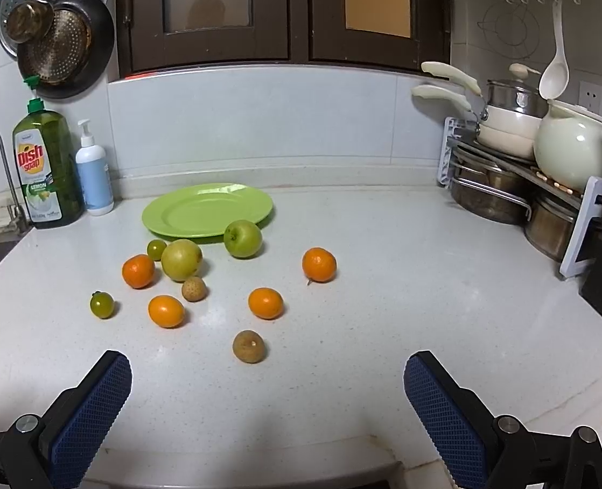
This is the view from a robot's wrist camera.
Work out how far pixel x=364, y=267 is from the camera's viewpoint.
~42.3 cm

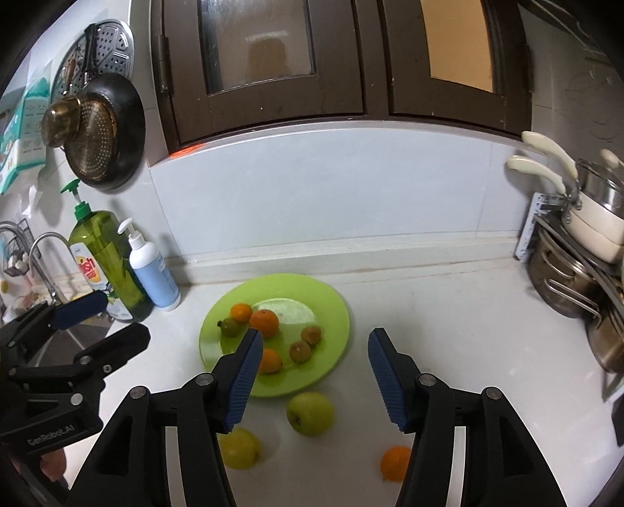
Work out how far pixel x=494, y=375 is from the camera's viewpoint.
~23.1 cm

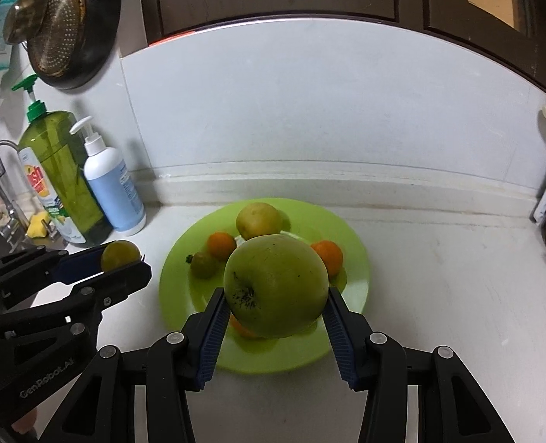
Work out how far pixel x=308, y=252 is from the camera's viewpoint.
~10.2 cm

